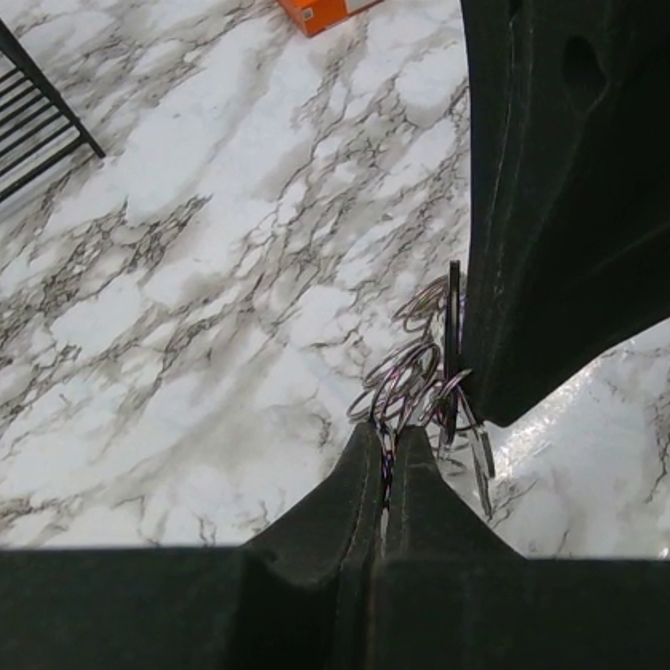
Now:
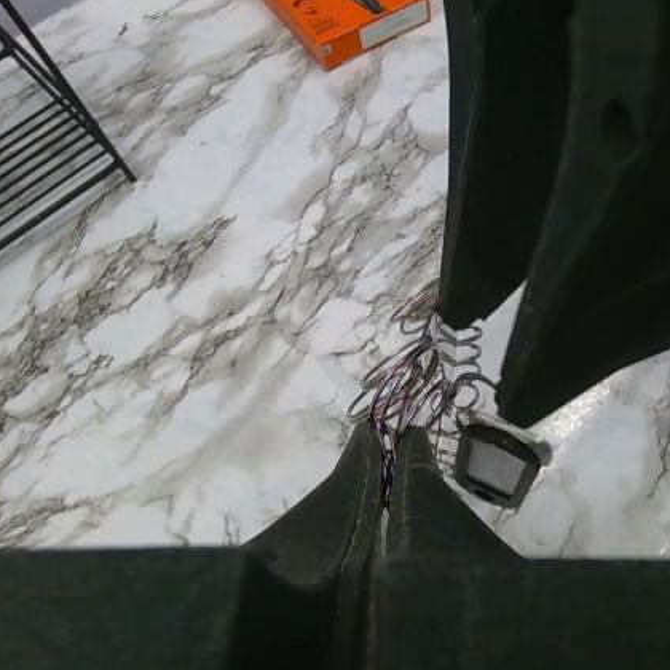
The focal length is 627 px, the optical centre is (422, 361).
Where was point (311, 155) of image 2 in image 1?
[292, 129]
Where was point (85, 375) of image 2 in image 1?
[51, 367]
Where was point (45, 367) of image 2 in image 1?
[9, 358]
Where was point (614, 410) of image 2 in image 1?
[612, 408]
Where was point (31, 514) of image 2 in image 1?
out of view
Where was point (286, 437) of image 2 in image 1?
[264, 435]
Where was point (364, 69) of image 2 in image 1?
[348, 35]
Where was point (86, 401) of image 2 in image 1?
[53, 395]
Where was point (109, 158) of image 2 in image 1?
[75, 132]
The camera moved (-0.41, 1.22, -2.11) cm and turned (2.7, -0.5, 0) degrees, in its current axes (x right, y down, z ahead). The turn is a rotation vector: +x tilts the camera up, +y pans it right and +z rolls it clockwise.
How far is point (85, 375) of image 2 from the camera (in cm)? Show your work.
Same point in image 1: (51, 367)
Lens distortion: small
With the camera's turn undone = (51, 367) rotated by (-2.7, 0.5, 0) degrees = (58, 396)
Shift in x = 58 - 85 = -27 px
Pixels from centre = 58 - 422 = -364 px
Depth = (focal length · move right - pixels from centre · move ahead) / shift = (627 · (-0.41) - (-364) · (-2.11)) / (-27) = (-257.07 - 768.04) / (-27) = -1025.11 / (-27) = 38.0 cm
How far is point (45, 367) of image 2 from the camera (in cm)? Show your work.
Same point in image 1: (9, 358)
Lens distortion: small
With the camera's turn undone = (9, 358) rotated by (-2.7, 0.5, 0) degrees = (16, 387)
Shift in x = 16 - 45 = -29 px
Pixels from centre = 16 - 422 = -406 px
Depth = (focal length · move right - pixels from centre · move ahead) / shift = (627 · (-0.41) - (-406) · (-2.11)) / (-29) = (-257.07 - 856.66) / (-29) = -1113.73 / (-29) = 38.4 cm
